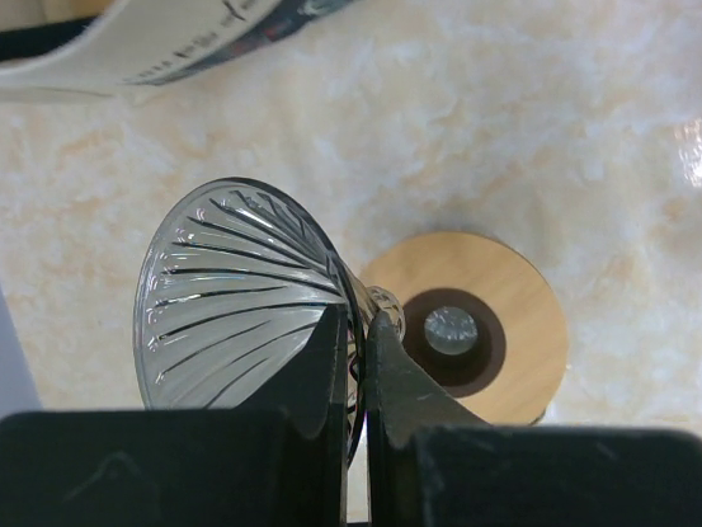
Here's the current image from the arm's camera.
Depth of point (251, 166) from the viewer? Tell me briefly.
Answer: 15.5 inches from the camera.
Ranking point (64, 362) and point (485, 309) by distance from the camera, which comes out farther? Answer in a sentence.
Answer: Point (64, 362) is the more distant one.
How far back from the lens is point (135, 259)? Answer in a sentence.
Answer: It's roughly 17.4 inches from the lens.
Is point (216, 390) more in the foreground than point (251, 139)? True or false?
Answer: True
